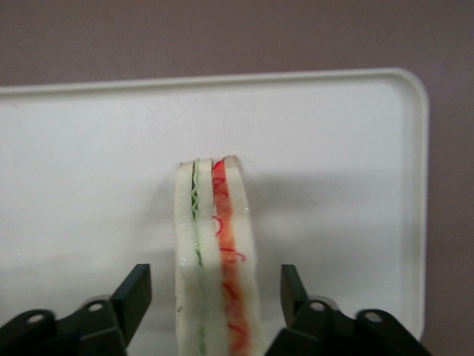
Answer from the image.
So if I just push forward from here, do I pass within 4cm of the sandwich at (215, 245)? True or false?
true
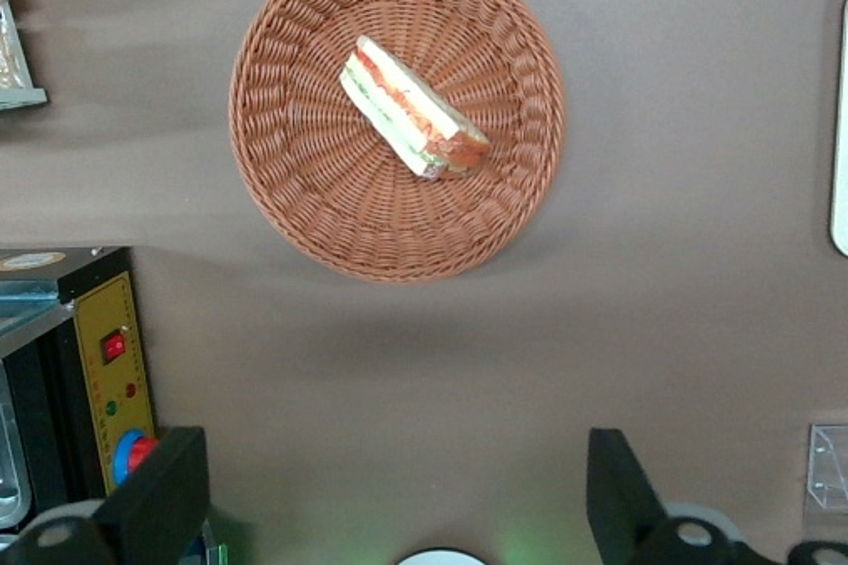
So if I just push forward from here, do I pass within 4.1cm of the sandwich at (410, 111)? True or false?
false
